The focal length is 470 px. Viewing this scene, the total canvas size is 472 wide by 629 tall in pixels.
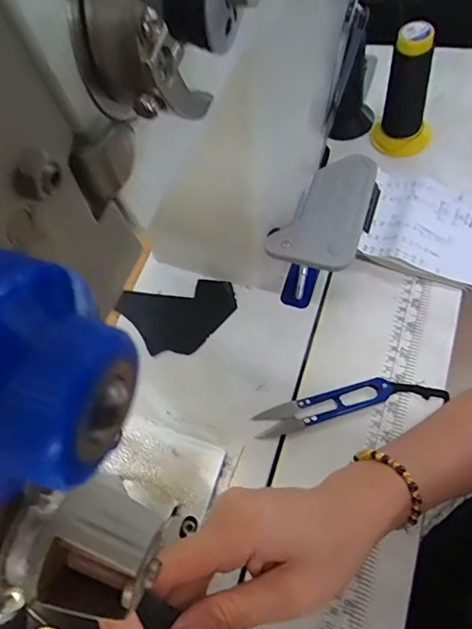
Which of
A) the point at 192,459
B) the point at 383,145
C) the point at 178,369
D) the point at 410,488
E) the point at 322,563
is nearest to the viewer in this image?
the point at 322,563

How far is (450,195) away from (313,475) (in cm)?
31.2

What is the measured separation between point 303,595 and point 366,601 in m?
0.17

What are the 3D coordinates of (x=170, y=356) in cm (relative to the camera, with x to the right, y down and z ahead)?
(-6.0, 3.8, 43.0)

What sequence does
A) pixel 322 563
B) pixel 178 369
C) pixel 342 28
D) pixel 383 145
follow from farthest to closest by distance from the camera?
1. pixel 383 145
2. pixel 178 369
3. pixel 342 28
4. pixel 322 563

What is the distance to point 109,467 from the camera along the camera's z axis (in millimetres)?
375

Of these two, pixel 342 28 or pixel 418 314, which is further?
pixel 418 314

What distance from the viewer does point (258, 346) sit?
437 mm

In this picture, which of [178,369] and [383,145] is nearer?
[178,369]

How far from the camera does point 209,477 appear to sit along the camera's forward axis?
1.242ft

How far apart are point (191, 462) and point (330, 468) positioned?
0.374 feet

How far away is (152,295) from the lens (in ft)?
1.50

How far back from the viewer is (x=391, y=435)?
0.38 m

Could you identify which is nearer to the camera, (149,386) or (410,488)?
(410,488)

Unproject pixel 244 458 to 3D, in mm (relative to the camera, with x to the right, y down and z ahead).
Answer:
(7, 121, 391)

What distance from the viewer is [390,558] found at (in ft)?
1.12

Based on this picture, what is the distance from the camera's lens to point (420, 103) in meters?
0.49

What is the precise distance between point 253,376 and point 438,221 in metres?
0.24

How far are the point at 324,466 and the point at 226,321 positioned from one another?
0.16m

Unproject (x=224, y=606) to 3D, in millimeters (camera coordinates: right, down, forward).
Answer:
(-5, 129, 205)

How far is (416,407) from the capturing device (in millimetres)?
391

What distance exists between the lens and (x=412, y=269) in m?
0.44

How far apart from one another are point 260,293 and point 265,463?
0.535 ft
